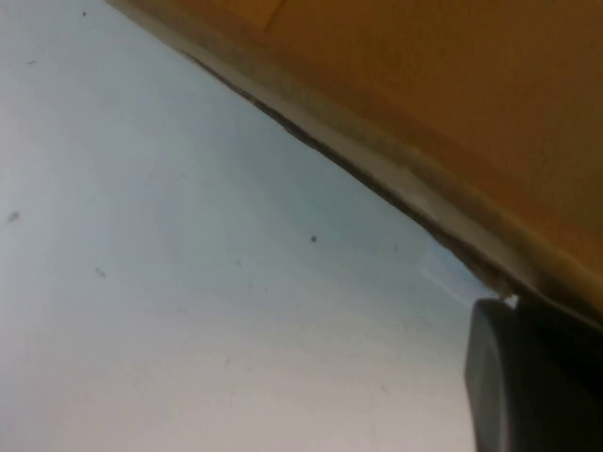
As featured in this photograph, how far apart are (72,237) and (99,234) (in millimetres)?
19

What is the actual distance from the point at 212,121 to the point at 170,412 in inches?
7.36

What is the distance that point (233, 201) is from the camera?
0.360 m

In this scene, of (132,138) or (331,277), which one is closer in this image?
(331,277)

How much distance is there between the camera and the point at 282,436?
30.6 centimetres

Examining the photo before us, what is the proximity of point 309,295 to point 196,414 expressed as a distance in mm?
92

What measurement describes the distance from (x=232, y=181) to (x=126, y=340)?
0.385ft

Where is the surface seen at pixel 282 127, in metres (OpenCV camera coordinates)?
(-0.007, -0.072, 0.368)

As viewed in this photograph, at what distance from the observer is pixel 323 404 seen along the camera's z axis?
0.309 meters

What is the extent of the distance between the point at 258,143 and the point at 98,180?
4.37 inches

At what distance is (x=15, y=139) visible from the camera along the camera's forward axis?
0.405 meters

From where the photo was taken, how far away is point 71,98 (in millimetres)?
409

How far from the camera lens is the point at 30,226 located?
1.242 ft

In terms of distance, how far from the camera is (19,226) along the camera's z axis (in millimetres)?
380

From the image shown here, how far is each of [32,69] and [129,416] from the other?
26.7 centimetres

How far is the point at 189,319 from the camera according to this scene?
1.108 ft

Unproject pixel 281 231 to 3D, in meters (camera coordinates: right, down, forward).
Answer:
(-0.007, -0.004, 0.347)

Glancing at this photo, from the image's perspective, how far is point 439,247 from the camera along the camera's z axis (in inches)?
12.90

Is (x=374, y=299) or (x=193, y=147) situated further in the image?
(x=193, y=147)

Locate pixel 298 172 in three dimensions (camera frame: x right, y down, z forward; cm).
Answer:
(0.3, -4.1, 35.7)

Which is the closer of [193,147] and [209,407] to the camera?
[209,407]
